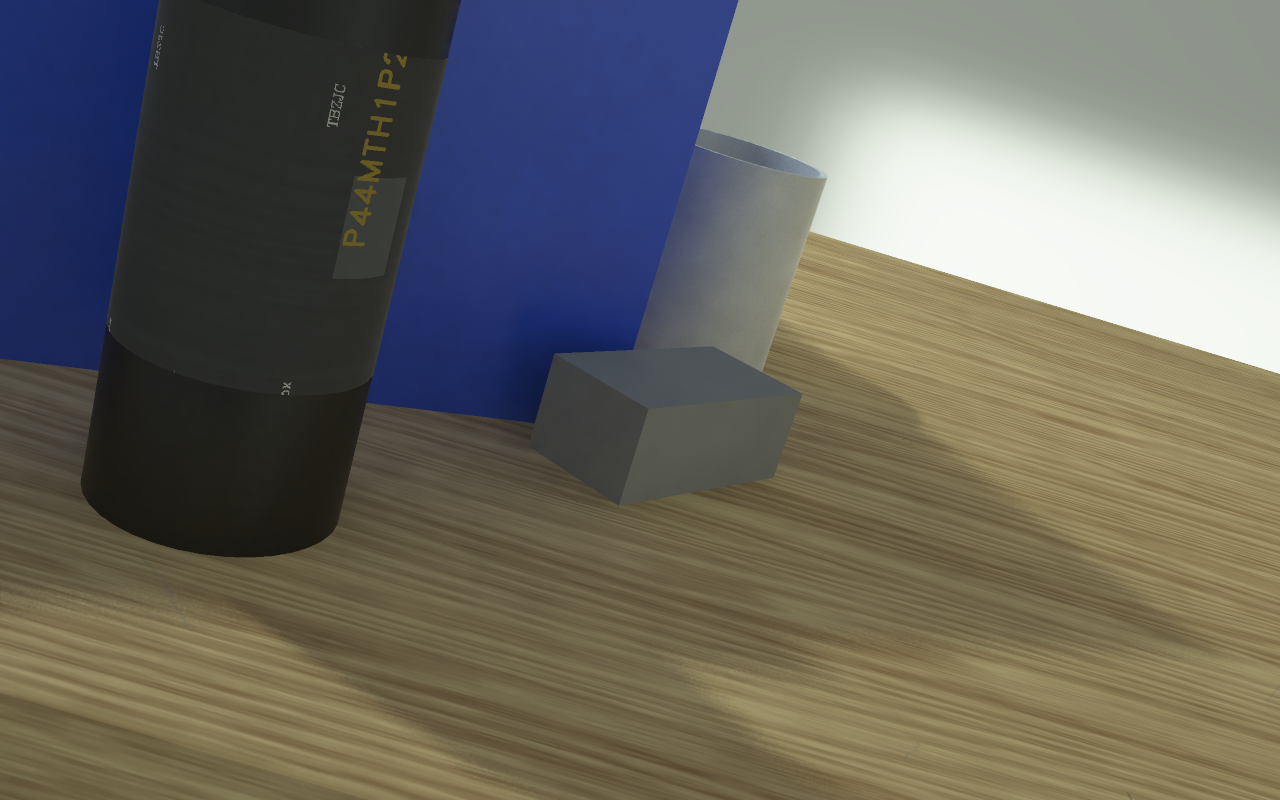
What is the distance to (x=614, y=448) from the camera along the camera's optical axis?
1.237ft

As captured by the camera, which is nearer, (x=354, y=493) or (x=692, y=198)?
(x=354, y=493)

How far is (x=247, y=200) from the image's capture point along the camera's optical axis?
0.261 meters

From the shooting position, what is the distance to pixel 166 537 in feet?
0.934

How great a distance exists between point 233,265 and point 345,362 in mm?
34

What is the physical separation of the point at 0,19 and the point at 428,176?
114 mm

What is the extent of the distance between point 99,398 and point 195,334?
0.036 meters

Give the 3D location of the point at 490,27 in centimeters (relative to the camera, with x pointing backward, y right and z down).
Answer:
(-36.4, -4.2, -10.4)

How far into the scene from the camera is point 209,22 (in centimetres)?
25.2

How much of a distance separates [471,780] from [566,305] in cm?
19.5

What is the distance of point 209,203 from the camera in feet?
0.858

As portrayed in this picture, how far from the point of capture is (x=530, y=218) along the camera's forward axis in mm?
391

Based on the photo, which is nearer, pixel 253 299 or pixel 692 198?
pixel 253 299

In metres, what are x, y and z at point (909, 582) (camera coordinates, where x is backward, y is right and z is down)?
(-0.386, 0.080, 0.054)

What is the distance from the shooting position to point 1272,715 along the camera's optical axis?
372 mm

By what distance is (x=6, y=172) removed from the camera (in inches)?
13.10

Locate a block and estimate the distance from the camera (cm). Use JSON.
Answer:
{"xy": [662, 421], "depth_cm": 37.5}

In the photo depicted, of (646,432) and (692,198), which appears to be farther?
(692,198)
